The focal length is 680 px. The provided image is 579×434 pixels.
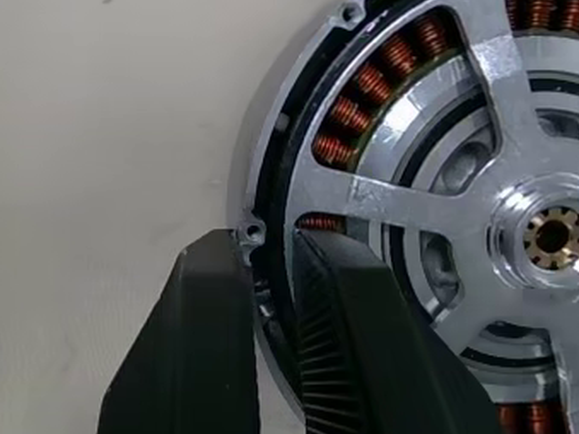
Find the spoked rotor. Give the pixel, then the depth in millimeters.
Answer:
[552,236], 118 millimeters

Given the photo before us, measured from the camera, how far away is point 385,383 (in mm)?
66

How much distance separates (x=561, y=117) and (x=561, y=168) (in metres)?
0.01

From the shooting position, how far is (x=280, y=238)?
11.6 cm

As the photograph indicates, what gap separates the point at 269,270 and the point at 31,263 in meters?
0.04

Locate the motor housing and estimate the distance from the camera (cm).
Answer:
(323, 93), 11.4 cm

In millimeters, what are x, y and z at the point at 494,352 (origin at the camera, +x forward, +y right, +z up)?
(122, 34, -23)

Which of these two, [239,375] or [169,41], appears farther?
[169,41]

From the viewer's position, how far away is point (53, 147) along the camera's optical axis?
115 millimetres

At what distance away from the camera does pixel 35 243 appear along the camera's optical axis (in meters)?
0.12

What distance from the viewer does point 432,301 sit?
0.12m

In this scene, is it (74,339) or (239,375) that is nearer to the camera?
(239,375)

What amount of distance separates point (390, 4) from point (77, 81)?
0.06 m

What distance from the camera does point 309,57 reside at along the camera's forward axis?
0.11m

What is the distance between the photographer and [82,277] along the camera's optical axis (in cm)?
11.9

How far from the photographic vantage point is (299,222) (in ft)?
0.38

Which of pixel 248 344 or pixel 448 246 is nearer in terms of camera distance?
pixel 248 344

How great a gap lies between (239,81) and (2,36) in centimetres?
4.4

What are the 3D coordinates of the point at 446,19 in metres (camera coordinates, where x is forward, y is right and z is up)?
(0.117, 0.026, 0.033)
